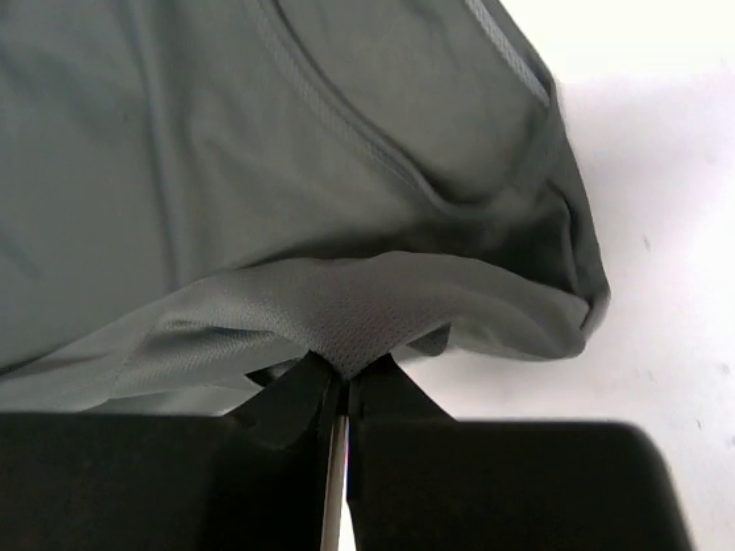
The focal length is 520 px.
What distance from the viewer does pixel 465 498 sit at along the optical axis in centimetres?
3.1

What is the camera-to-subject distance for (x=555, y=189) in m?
0.19

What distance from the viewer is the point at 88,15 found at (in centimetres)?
20.4

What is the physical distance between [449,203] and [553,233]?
0.04m

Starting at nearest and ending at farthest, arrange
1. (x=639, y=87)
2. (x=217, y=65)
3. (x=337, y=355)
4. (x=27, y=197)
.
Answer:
(x=337, y=355) → (x=639, y=87) → (x=217, y=65) → (x=27, y=197)

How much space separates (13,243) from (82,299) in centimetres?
4.1

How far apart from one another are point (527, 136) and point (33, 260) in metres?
0.23

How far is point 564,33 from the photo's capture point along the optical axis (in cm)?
17.6

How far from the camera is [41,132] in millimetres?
226

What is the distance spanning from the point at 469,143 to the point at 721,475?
187 millimetres

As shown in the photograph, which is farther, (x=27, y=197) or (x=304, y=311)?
(x=27, y=197)

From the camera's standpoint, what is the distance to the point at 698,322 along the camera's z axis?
0.20 metres

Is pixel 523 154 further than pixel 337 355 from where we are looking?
Yes

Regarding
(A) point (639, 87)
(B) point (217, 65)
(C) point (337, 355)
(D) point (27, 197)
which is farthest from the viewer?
(D) point (27, 197)

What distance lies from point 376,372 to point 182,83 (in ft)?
0.53

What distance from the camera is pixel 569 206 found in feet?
0.64

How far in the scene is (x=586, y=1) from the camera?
6.75 inches

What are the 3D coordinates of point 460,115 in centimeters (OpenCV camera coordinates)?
(3.5, -6.0, 19.2)

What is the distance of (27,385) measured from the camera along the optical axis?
0.28 meters

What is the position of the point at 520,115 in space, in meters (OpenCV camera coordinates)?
(0.057, -0.059, 0.189)

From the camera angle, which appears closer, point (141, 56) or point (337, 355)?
point (337, 355)

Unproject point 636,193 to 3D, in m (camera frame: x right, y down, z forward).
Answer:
(0.101, -0.031, 0.190)

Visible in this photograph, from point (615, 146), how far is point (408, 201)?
0.260ft
